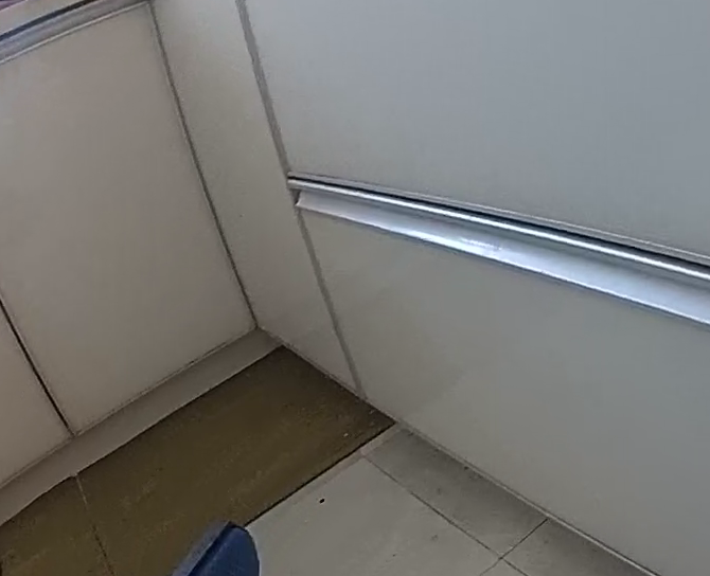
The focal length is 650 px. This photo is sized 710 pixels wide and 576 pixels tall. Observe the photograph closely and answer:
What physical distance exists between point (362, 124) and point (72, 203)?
0.64 m

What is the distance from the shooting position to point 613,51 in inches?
12.63

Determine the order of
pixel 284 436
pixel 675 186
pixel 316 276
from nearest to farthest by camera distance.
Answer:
pixel 675 186 < pixel 316 276 < pixel 284 436

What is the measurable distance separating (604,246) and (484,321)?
6.91 inches

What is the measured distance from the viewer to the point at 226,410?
3.836ft

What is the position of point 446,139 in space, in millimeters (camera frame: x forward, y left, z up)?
(485, -66, 113)

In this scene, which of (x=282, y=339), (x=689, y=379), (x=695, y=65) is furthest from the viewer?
(x=282, y=339)

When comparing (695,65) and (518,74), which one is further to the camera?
(518,74)

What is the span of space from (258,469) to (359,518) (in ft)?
0.74

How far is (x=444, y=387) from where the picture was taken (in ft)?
2.23

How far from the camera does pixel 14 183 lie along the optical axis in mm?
951

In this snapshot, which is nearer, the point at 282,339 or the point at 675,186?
the point at 675,186

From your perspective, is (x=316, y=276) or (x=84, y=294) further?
(x=84, y=294)

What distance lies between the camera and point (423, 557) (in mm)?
735

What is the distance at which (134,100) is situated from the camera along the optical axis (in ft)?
3.36

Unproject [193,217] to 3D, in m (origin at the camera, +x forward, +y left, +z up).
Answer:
(1.128, 0.288, 0.125)

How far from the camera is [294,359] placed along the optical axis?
1.26m

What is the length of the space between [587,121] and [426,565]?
56.5 centimetres

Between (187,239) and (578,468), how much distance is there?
2.661ft

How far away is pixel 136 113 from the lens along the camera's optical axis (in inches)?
40.59

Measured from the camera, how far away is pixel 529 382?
1.756ft

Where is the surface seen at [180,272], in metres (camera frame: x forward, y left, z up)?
(1.138, 0.312, 0.031)

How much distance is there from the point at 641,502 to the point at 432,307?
26.5 centimetres
